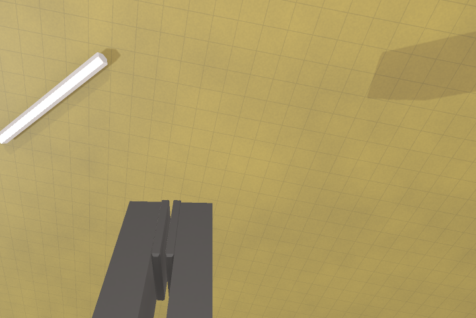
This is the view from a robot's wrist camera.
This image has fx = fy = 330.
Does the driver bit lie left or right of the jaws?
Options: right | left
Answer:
left
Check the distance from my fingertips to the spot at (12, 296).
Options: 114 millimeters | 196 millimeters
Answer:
196 millimeters
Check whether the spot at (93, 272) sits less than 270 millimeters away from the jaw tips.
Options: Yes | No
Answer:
Yes
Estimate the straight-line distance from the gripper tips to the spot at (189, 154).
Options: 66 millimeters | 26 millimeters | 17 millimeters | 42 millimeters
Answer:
66 millimeters
